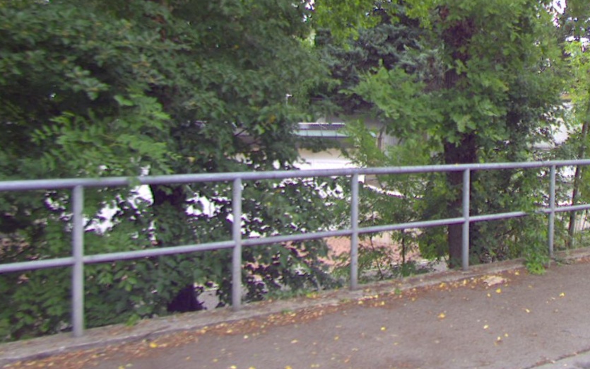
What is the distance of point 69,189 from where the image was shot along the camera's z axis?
189 inches

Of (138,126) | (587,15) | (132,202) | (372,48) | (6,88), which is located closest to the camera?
(6,88)

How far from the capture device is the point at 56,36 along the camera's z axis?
4.79 m

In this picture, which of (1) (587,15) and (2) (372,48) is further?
(2) (372,48)

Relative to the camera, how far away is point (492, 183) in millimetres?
7629

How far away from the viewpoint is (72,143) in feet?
15.9

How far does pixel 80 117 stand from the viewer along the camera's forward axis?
587cm

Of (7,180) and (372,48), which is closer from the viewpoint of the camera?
(7,180)

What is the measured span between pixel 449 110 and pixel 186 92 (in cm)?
262

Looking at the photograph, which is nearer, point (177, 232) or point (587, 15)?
point (177, 232)

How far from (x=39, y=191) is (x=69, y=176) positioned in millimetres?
300

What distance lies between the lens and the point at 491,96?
667 centimetres

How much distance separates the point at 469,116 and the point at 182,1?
2.93 meters

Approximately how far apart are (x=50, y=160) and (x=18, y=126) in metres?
0.57

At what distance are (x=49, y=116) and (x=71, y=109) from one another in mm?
176

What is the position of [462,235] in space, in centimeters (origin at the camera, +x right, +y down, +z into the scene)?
(191, 55, 786)

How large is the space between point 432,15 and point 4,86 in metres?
4.26

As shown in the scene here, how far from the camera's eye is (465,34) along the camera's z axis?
7.52 meters

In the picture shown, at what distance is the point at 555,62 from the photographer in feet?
24.0

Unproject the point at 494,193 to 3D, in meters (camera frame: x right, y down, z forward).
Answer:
(2.38, 0.11, 8.13)

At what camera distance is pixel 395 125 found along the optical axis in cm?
664

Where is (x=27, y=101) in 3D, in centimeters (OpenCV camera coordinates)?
(-189, -59, 527)

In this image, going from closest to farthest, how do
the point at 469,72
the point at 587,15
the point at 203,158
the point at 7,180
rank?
1. the point at 7,180
2. the point at 203,158
3. the point at 469,72
4. the point at 587,15
